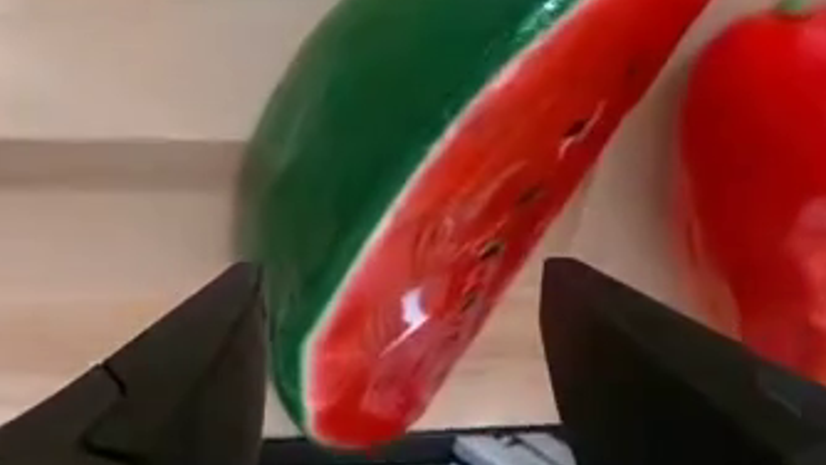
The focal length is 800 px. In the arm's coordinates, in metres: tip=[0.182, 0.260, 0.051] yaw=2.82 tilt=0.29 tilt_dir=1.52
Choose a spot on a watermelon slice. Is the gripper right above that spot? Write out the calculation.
Watermelon slice: pixel (471, 70)
Going straight down, the gripper lands at: (400, 198)
Offset right in the picture: about 0.010 m
Offset up in the picture: about 0.019 m
Picture right, in the arm's axes = (cos(yaw), sin(yaw)) = (cos(2.82), sin(2.82)) = (-0.949, 0.316)
Picture up, in the arm's axes = (-sin(yaw), cos(yaw)) = (-0.316, -0.949)
Move = offset right * picture right + offset up * picture up = 0.010 * (-0.949, 0.316) + 0.019 * (-0.316, -0.949) = (-0.015, -0.015) m
New position = tip + move = (0.182, 0.260) + (-0.015, -0.015) = (0.167, 0.245) m
Length of the move = sqrt((-0.015)^2 + (-0.015)^2) = 0.021 m
Lined up (within 0.02 m)? 0.021 >= 0.02, so no
